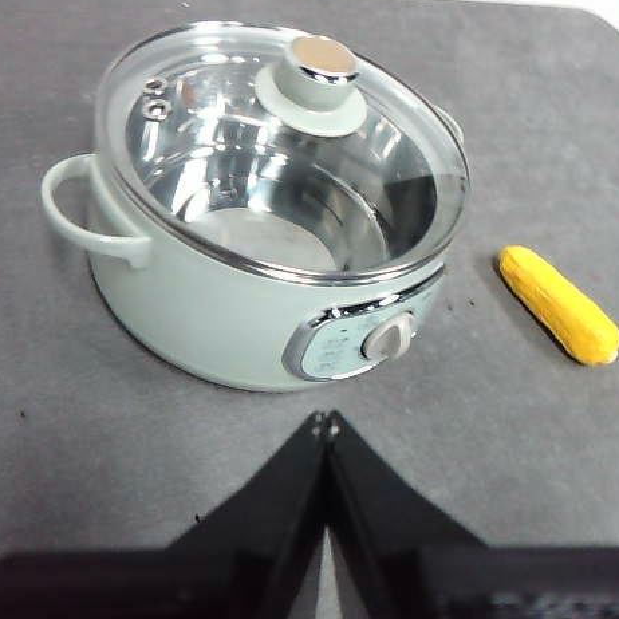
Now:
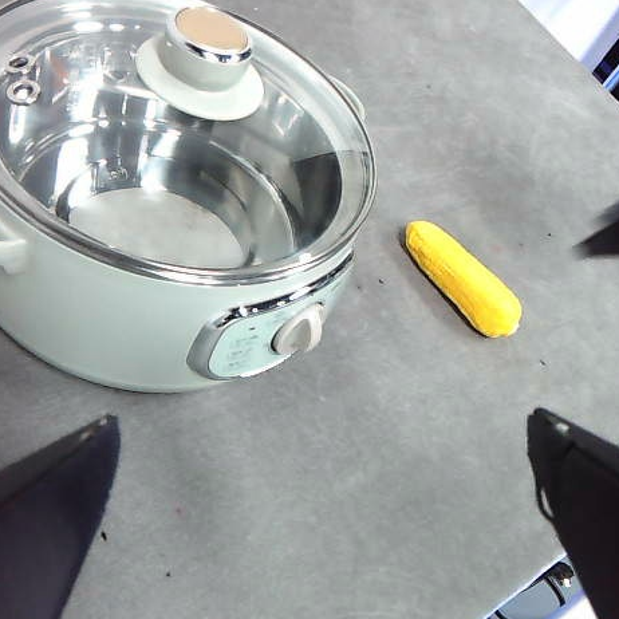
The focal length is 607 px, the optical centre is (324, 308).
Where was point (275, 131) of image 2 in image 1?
[372, 157]
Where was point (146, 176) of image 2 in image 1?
[254, 196]
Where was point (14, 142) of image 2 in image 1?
[145, 158]
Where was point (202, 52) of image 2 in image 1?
[314, 75]
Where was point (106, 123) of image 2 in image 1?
[223, 147]
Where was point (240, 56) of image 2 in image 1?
[347, 79]
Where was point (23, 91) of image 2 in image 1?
[156, 110]
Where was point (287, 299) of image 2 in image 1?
[377, 304]
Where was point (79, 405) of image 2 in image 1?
[183, 397]
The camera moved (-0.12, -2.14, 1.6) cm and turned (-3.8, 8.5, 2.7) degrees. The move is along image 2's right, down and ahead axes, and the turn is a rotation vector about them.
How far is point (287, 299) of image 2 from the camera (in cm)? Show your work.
In image 1: (377, 304)
Lens distortion: small
Without the rotation = (377, 304) rotated by (3.8, -8.5, -2.7) degrees = (286, 263)
Shift in y = 263 - 299 = -36 px
Pixels from centre = 263 - 308 = -45 px
Depth = (focal length · move down - pixels from centre · move ahead) / shift = (607 · (-2.14) - (-45) · 1.6) / (-36) = (-1298.98 - (-72)) / (-36) = -1226.98 / (-36) = 34.1 cm
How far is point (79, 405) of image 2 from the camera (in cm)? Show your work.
In image 1: (183, 397)
Lens distortion: small
Without the rotation = (183, 397) rotated by (3.8, -8.5, -2.7) degrees = (89, 368)
Shift in y = 368 - 405 = -37 px
Pixels from centre = 368 - 308 = 60 px
Depth = (focal length · move down - pixels from centre · move ahead) / shift = (607 · (-2.14) - 60 · 1.6) / (-37) = (-1298.98 - 96) / (-37) = -1394.98 / (-37) = 37.7 cm
